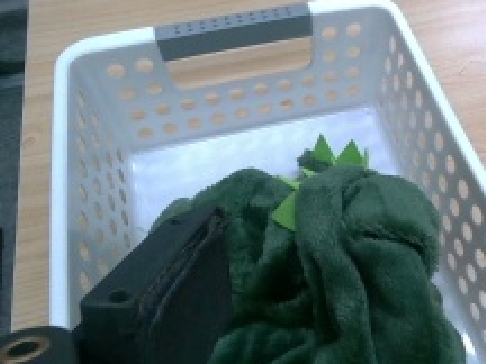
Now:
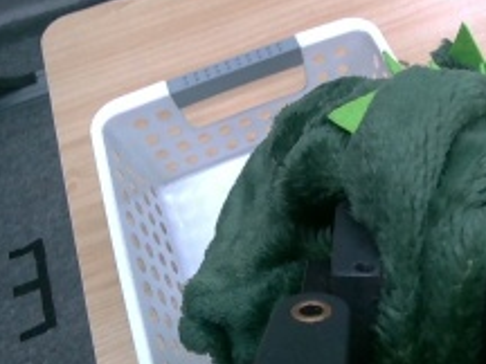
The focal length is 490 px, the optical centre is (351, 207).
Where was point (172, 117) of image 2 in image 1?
[154, 71]
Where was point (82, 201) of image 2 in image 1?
[36, 158]
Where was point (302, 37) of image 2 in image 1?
[315, 5]
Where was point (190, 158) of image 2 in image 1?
[168, 126]
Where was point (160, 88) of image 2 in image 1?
[146, 33]
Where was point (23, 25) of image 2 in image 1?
hidden
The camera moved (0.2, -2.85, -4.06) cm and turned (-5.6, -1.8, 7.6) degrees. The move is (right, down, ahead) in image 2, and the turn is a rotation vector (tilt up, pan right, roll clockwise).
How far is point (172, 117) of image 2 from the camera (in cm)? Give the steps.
Match in image 1: (154, 71)
Lens distortion: small
Without the rotation = (154, 71) rotated by (5.6, 1.8, -7.6) degrees = (146, 47)
Shift in y = 47 - 117 = -70 px
Pixels from centre = 47 - 207 = -160 px
Depth = (focal length × move down - pixels from centre × move ahead) / shift = (490 × (-2.85) - (-160) × (-4.06)) / (-70) = (-1396.5 - 649.6) / (-70) = -2046.1 / (-70) = 29.2 cm
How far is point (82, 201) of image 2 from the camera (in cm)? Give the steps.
Match in image 1: (36, 158)
Lens distortion: small
Without the rotation = (36, 158) rotated by (5.6, 1.8, -7.6) degrees = (47, 152)
Shift in y = 152 - 201 = -49 px
Pixels from centre = 152 - 207 = -55 px
Depth = (focal length × move down - pixels from centre × move ahead) / shift = (490 × (-2.85) - (-55) × (-4.06)) / (-49) = (-1396.5 - 223.3) / (-49) = -1619.8 / (-49) = 33.1 cm
